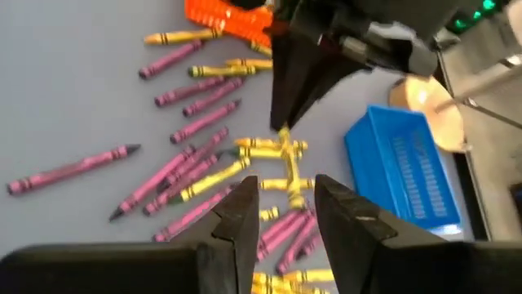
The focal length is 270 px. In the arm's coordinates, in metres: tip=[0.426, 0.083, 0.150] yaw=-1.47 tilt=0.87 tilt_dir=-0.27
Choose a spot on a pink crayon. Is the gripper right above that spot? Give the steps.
Pink crayon: pixel (180, 53)
Where the gripper would land: (202, 232)
Gap right in the picture ≈ -0.043 m
Gap up in the picture ≈ 0.177 m
Picture right, in the arm's axes = (cos(yaw), sin(yaw)) = (cos(-1.47), sin(-1.47)) = (0.101, -0.995)
Picture up, in the arm's axes = (-sin(yaw), cos(yaw)) = (0.995, 0.101)
Move = gap right × picture right + gap up × picture up = -0.043 × (0.101, -0.995) + 0.177 × (0.995, 0.101) = (0.172, 0.061) m
Target = tip + move = (0.426, 0.083) + (0.172, 0.061) = (0.598, 0.144) m
Length of the move = √(0.172² + 0.061²) = 0.182 m
Lined up (within 0.02 m)? 0.182 ≥ 0.02, so no
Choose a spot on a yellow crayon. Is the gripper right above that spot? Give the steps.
Yellow crayon: pixel (174, 37)
Where the gripper would land: (202, 232)
Gap right in the picture ≈ -0.053 m
Gap up in the picture ≈ 0.195 m
Picture right, in the arm's axes = (cos(yaw), sin(yaw)) = (cos(-1.47), sin(-1.47)) = (0.101, -0.995)
Picture up, in the arm's axes = (-sin(yaw), cos(yaw)) = (0.995, 0.101)
Move = gap right × picture right + gap up × picture up = -0.053 × (0.101, -0.995) + 0.195 × (0.995, 0.101) = (0.189, 0.072) m
Target = tip + move = (0.426, 0.083) + (0.189, 0.072) = (0.615, 0.155) m
Length of the move = √(0.189² + 0.072²) = 0.202 m
Lined up (within 0.02 m)? 0.202 ≥ 0.02, so no
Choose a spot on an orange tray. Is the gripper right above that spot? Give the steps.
Orange tray: pixel (209, 12)
Where the gripper would land: (202, 232)
Gap right in the picture ≈ -0.022 m (as if seen from straight overhead; perspective puts the point's pixel right of the landing spot)
Gap up in the picture ≈ 0.230 m
Picture right, in the arm's axes = (cos(yaw), sin(yaw)) = (cos(-1.47), sin(-1.47)) = (0.101, -0.995)
Picture up, in the arm's axes = (-sin(yaw), cos(yaw)) = (0.995, 0.101)
Move = gap right × picture right + gap up × picture up = -0.022 × (0.101, -0.995) + 0.230 × (0.995, 0.101) = (0.227, 0.045) m
Target = tip + move = (0.426, 0.083) + (0.227, 0.045) = (0.653, 0.128) m
Length of the move = √(0.227² + 0.045²) = 0.231 m
Lined up (within 0.02 m)? 0.231 ≥ 0.02, so no
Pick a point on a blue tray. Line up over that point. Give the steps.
Blue tray: pixel (397, 168)
Where the gripper would land: (202, 232)
Gap right in the picture ≈ 0.274 m
Gap up in the picture ≈ 0.102 m
Picture right, in the arm's axes = (cos(yaw), sin(yaw)) = (cos(-1.47), sin(-1.47)) = (0.101, -0.995)
Picture up, in the arm's axes = (-sin(yaw), cos(yaw)) = (0.995, 0.101)
Move = gap right × picture right + gap up × picture up = 0.274 × (0.101, -0.995) + 0.102 × (0.995, 0.101) = (0.129, -0.262) m
Target = tip + move = (0.426, 0.083) + (0.129, -0.262) = (0.555, -0.179) m
Length of the move = √(0.129² + (-0.262)²) = 0.292 m
Lined up before the move (within 0.02 m)? 0.292 ≥ 0.02, so no
